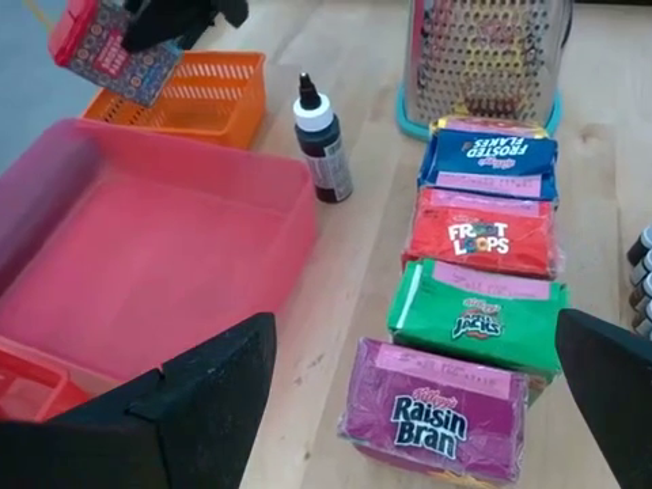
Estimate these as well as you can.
From where the camera stands, is the purple box at column 433, row 424 or point column 527, row 275 closer?
Options: the purple box at column 433, row 424 | point column 527, row 275
the purple box at column 433, row 424
What's the distance to point column 367, row 232 from the camera position?
Options: 82.1 centimetres | 123.0 centimetres | 36.6 centimetres | 54.8 centimetres
36.6 centimetres
Can you tell how far point column 439, row 219 is from the camera?
Options: 21.6 centimetres | 192.5 centimetres | 44.7 centimetres | 92.8 centimetres
21.6 centimetres
what depth is point column 230, row 458 at
Options: 13.2 centimetres | 5.2 centimetres | 8.3 centimetres
8.3 centimetres
Along the viewing direction, how far away is point column 526, row 299?
Options: 27.0 centimetres | 18.7 centimetres
18.7 centimetres
